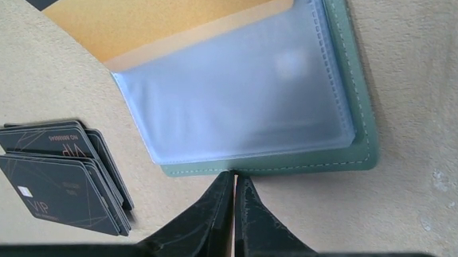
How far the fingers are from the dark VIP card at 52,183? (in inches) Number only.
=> 5.1
